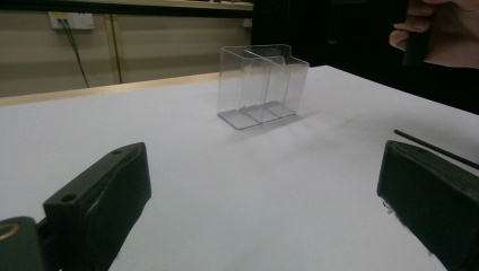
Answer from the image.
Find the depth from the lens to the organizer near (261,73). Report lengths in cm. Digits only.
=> 31.7
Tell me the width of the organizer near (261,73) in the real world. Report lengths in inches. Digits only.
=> 5.2
